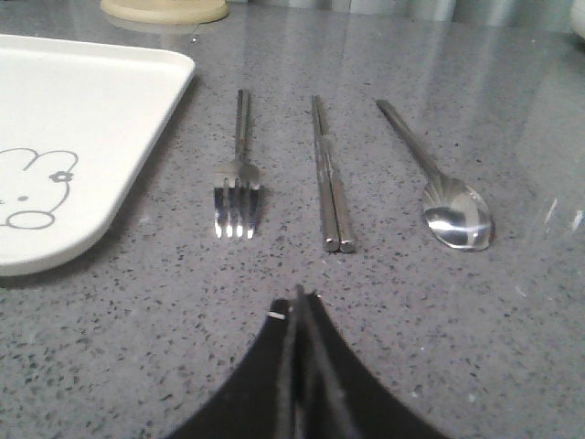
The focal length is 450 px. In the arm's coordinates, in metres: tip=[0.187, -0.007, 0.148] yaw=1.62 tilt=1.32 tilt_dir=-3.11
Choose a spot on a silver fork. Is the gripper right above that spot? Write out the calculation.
Silver fork: at (236, 178)
Spot straight below the gripper: (294, 427)
Offset right in the picture ≈ -0.031 m
Offset up in the picture ≈ 0.128 m
Picture right, in the arm's axes = (cos(yaw), sin(yaw)) = (cos(1.62), sin(1.62)) = (-0.049, 0.999)
Picture up, in the arm's axes = (-sin(yaw), cos(yaw)) = (-0.999, -0.049)
Move = offset right × picture right + offset up × picture up = -0.031 × (-0.049, 0.999) + 0.128 × (-0.999, -0.049) = (-0.126, -0.037) m
Target = tip + move = (0.187, -0.007) + (-0.126, -0.037) = (0.061, -0.044) m
Length of the move = √((-0.126)² + (-0.037)²) = 0.131 m
Lined up (within 0.02 m)? 0.131 ≥ 0.02, so no
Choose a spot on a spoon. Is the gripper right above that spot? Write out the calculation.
Spoon: at (458, 215)
Spot straight below the gripper: (294, 427)
Offset right in the picture ≈ 0.087 m
Offset up in the picture ≈ 0.116 m
Picture right, in the arm's axes = (cos(yaw), sin(yaw)) = (cos(1.62), sin(1.62)) = (-0.049, 0.999)
Picture up, in the arm's axes = (-sin(yaw), cos(yaw)) = (-0.999, -0.049)
Move = offset right × picture right + offset up × picture up = 0.087 × (-0.049, 0.999) + 0.116 × (-0.999, -0.049) = (-0.120, 0.081) m
Target = tip + move = (0.187, -0.007) + (-0.120, 0.081) = (0.067, 0.074) m
Length of the move = √((-0.120)² + 0.081²) = 0.145 m
Lined up (within 0.02 m)? 0.145 ≥ 0.02, so no
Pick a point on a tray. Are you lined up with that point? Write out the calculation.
Tray: at (86, 107)
Spot straight below the gripper: (294, 427)
Offset right in the picture ≈ -0.141 m
Offset up in the picture ≈ 0.217 m
Picture right, in the arm's axes = (cos(yaw), sin(yaw)) = (cos(1.62), sin(1.62)) = (-0.049, 0.999)
Picture up, in the arm's axes = (-sin(yaw), cos(yaw)) = (-0.999, -0.049)
Move = offset right × picture right + offset up × picture up = -0.141 × (-0.049, 0.999) + 0.217 × (-0.999, -0.049) = (-0.210, -0.151) m
Target = tip + move = (0.187, -0.007) + (-0.210, -0.151) = (-0.023, -0.158) m
Length of the move = √((-0.210)² + (-0.151)²) = 0.259 m
Lined up (within 0.02 m)? 0.259 ≥ 0.02, so no
